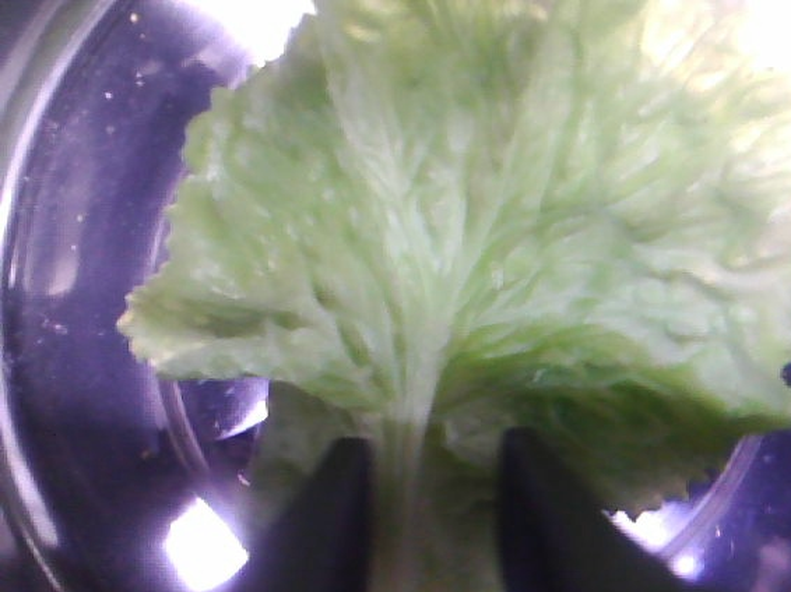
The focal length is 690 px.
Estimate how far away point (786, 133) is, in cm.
10.8
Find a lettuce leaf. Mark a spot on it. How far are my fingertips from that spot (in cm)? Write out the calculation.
Where the fingertips would meet: pixel (432, 479), depth ~ 12.0 cm
Lettuce leaf: pixel (517, 238), depth ~ 11.3 cm
Ahead = object depth - fingertip depth = 11.3 - 12.0 = -0.7 cm
Right of the fingertips ~ 1.4 cm
Down from the fingertips ~ -4.1 cm
Total distance = sqrt(ahead**2 + right**2 + down**2) = sqrt((-0.7)**2 + 1.4**2 + (-4.1)**2) = 4.4 cm
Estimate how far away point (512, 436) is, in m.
0.115
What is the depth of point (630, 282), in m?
0.114
